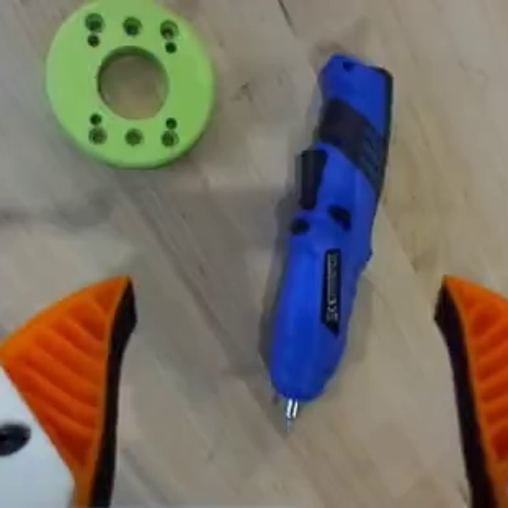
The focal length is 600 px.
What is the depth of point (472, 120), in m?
0.397
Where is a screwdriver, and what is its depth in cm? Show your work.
Location: (329, 229)
Edge pixels: (293, 421), (363, 62)
Size in the image = sqrt((363 - 293)**2 + (421 - 62)**2) = 366 px
True size ~ 22.7 cm
Depth = focal length * true size / size in the image = 600 * 22.7 / 366 = 37.2 cm
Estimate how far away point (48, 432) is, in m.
0.145
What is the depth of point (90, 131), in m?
0.318
